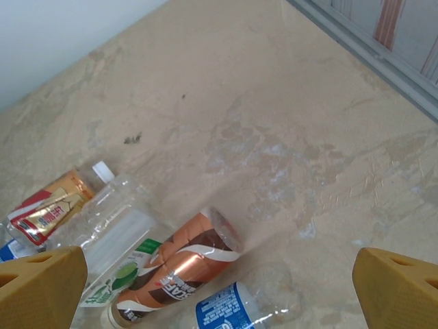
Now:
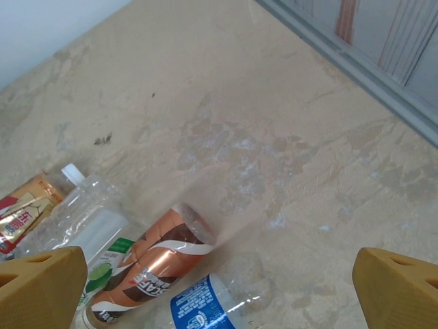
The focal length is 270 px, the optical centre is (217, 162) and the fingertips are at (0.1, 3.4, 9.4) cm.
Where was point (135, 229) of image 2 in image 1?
[162, 230]
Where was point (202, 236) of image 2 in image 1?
[230, 242]
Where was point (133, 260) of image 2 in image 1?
[160, 261]
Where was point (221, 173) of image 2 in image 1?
[250, 178]
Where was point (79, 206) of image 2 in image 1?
[109, 204]
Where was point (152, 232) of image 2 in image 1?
[180, 235]
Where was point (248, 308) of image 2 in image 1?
[276, 320]
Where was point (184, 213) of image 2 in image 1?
[213, 218]
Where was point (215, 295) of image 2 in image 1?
[243, 304]
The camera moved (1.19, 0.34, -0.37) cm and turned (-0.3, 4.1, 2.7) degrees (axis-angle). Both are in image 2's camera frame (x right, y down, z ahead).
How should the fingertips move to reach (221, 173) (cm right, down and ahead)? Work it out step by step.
Same point in image 1: (250, 178)
Lens distortion: small
Without the rotation = (250, 178) rotated by (0.3, -4.1, -2.7) degrees = (231, 175)
Disparity in x = 231 − 221 = 10 px
Pixels from centre = 231 − 217 = 14 px
Depth = (focal length × move right − pixels from centre × move ahead) ÷ disparity = (270 × 1.19 − 14 × (-0.37)) ÷ 10 = (321.3 − (-5.18)) ÷ 10 = 326.48 ÷ 10 = 32.6 cm
Right of the camera = (x − centre x) × depth ÷ focal length = (221 − 217) × 32.6 ÷ 270 = 0.5 cm
Down from the camera = (y − centre y) × depth ÷ focal length = (173 − 162) × 32.6 ÷ 270 = 1.3 cm
From the fingertips = (right, down, depth) − fingertips = (0.5, 1.3, 32.6) − (0.1, 3.4, 9.4) = (0.4, -2.1, 23.2) cm
If I closed now, would that point be between the fingertips? no
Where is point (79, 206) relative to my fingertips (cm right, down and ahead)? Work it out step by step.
Same point in image 1: (109, 204)
Lens distortion: small
Without the rotation = (109, 204) rotated by (0.3, -4.1, -2.7) degrees = (88, 210)
Disparity in x = 88 − 79 = 9 px, too small to triangulate
Estimated depth ≈ 29.2 cm
Right of the camera = (x − centre x) × depth ÷ focal length = (79 − 217) × 29.2 ÷ 270 = -14.9 cm
Down from the camera = (y − centre y) × depth ÷ focal length = (206 − 162) × 29.2 ÷ 270 = 4.8 cm
From the fingertips = (right, down, depth) − fingertips = (-14.9, 4.8, 29.2) − (0.1, 3.4, 9.4) = (-15.0, 1.4, 19.8) cm
If I closed now, would that point be between the fingertips? no
